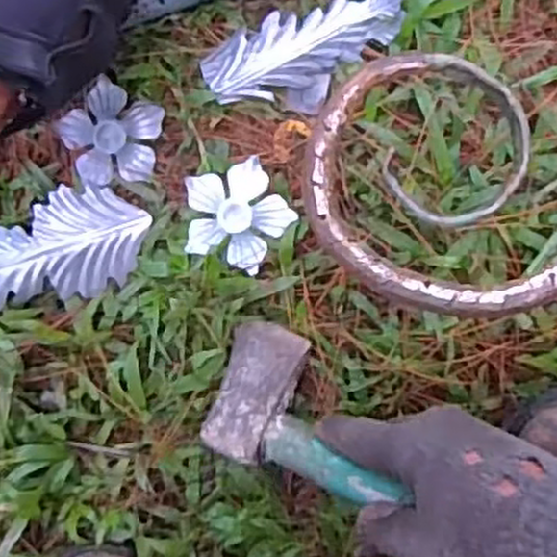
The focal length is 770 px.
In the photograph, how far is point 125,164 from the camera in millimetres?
563

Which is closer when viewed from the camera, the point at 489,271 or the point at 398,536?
the point at 398,536

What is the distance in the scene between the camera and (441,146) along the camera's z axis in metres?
0.532

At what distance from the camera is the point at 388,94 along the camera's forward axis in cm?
53.5

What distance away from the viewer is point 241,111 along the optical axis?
54.5cm

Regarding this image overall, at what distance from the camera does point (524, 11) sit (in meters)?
0.530

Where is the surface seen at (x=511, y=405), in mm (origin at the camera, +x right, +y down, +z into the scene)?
(162, 87, 551)

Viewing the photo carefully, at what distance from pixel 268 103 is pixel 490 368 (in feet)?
0.801

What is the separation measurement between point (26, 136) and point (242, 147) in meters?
0.162

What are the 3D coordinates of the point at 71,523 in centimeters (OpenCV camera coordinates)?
(-15.1, 17.7, 57.9)

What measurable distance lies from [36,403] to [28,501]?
0.224 feet

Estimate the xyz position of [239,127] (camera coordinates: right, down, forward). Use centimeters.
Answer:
(-2.9, -11.0, 55.1)

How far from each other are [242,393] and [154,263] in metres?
0.114

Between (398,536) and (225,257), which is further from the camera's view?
(225,257)

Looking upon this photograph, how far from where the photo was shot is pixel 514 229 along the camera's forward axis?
21.20 inches

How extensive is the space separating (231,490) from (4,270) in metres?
0.228

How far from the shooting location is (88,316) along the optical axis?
0.567 meters

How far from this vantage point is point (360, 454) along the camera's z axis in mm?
476

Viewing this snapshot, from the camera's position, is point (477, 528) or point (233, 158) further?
point (233, 158)

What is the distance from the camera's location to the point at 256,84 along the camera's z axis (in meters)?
0.533

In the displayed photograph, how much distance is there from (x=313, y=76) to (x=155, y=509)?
1.093 feet
